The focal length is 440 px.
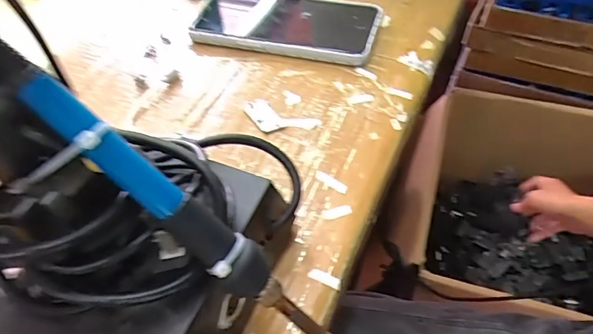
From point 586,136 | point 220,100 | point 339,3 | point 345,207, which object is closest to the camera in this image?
point 345,207

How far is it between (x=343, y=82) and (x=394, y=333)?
9.55 inches

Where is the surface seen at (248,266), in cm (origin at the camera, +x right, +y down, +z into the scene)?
(-2.1, 4.3, 18.9)

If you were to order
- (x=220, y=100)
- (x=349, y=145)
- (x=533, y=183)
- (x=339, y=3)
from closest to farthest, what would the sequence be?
(x=349, y=145), (x=220, y=100), (x=339, y=3), (x=533, y=183)

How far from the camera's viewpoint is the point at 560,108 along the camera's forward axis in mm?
854

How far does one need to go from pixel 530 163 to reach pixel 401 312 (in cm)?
63.0

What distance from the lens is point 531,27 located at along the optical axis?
839 mm

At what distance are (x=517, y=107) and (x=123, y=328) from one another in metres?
0.862

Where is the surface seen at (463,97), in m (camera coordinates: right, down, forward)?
(0.338, -0.141, 0.892)

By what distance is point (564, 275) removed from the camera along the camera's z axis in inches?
33.73

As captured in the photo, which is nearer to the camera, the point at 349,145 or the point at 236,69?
the point at 349,145

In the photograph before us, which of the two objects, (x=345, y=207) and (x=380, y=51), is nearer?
(x=345, y=207)

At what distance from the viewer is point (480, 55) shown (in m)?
0.934

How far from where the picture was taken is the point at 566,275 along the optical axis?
854mm

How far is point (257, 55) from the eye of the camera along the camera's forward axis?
385 mm

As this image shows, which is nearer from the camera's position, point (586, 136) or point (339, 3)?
point (339, 3)

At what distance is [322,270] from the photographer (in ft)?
0.848

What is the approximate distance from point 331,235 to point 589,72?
0.823 m

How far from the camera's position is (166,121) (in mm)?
345

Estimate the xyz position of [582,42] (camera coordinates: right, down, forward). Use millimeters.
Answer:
(529, -229, 814)

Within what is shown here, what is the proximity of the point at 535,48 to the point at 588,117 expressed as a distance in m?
0.165

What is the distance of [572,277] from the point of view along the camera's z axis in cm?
84.8

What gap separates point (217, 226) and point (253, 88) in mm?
194
